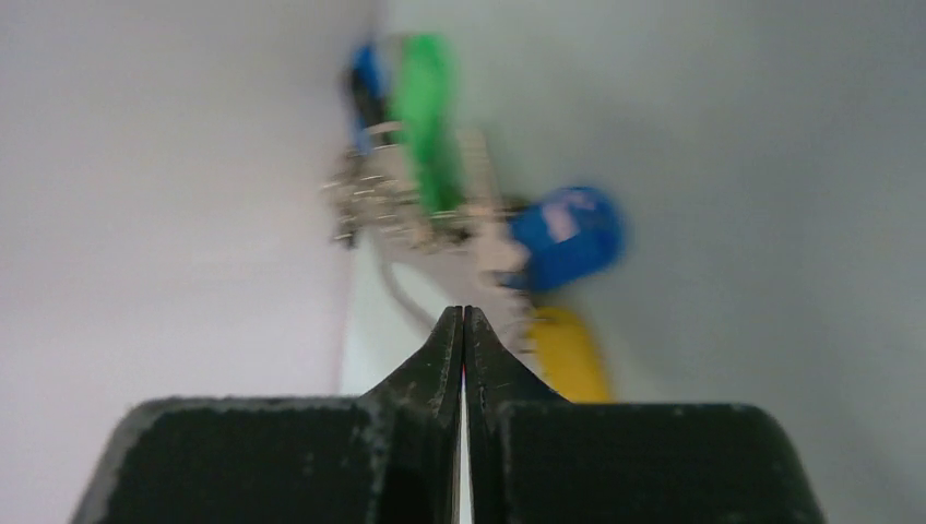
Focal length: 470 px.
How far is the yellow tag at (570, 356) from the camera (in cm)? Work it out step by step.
True size ≈ 1.9 cm
Opposite edges: (540, 368), (597, 347)
Apparent size = √((597 - 540)² + (368 - 347)²) = 61 px
Distance = focal length · true size / apparent size = 470 · 1.9 / 61 = 14.6 cm
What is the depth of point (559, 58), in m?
0.112
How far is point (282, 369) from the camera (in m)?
0.434
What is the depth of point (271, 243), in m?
0.263
